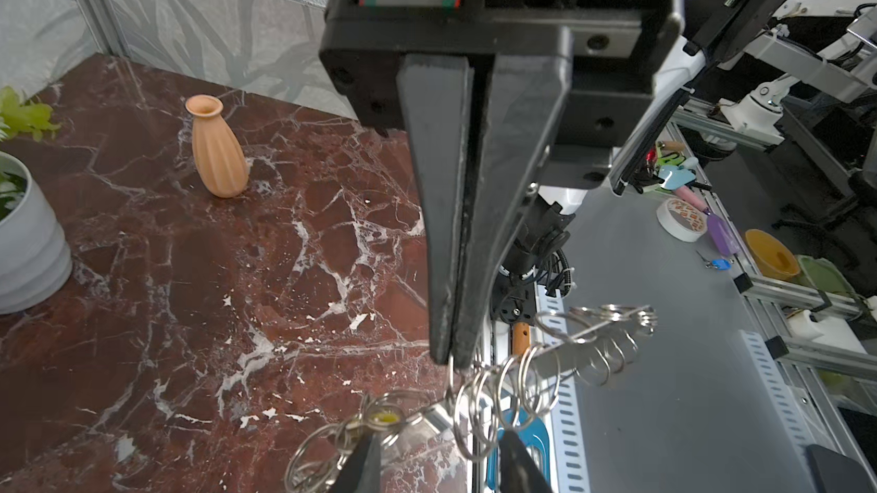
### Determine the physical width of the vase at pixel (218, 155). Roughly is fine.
~6 cm

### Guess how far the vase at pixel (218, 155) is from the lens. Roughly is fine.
~46 cm

